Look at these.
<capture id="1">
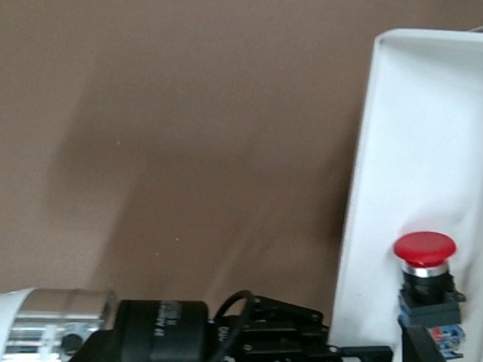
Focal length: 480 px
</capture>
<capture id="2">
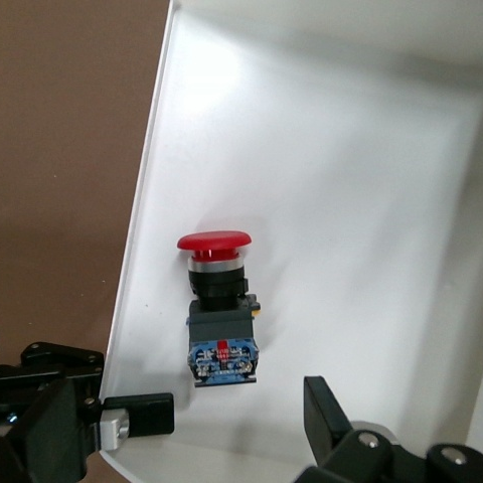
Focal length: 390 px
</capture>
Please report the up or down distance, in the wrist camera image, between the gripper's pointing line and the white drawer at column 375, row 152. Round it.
The end-effector-frame vertical offset from the gripper line to the white drawer at column 375, row 152 comes out to 10 centimeters up.
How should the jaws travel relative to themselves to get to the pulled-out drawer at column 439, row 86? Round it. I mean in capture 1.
To bring the fingertips to the pulled-out drawer at column 439, row 86, the gripper must move 10 centimeters to the right, 9 centimeters up and 13 centimeters forward.
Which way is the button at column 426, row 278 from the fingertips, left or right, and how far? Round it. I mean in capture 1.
The lateral shift required before the jaws line up with the button at column 426, row 278 is 9 centimeters to the right.
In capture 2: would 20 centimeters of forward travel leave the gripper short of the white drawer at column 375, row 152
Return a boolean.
False
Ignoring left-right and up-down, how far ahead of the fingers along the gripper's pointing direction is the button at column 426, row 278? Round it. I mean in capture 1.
The remaining forward travel before the fingers are even with the button at column 426, row 278 is 13 centimeters.
